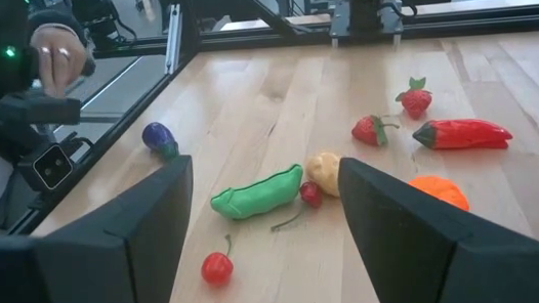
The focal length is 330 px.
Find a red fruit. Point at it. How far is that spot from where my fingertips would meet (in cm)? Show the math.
Where the fingertips would meet: at (266, 179), depth ≈ 10.9 cm
Red fruit: at (416, 98), depth ≈ 40.0 cm
Forward = object depth - fingertip depth = 40.0 - 10.9 = 29.1 cm
Right of the fingertips ≈ 21.1 cm
Down from the fingertips ≈ -4.9 cm
Distance = √(forward² + right² + down²) = √(29.1² + 21.1² + (-4.9)²) = 36.3 cm
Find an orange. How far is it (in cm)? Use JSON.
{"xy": [437, 186], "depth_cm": 26.7}
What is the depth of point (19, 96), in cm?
34.1
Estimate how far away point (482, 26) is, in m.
0.559
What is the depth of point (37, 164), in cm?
38.5
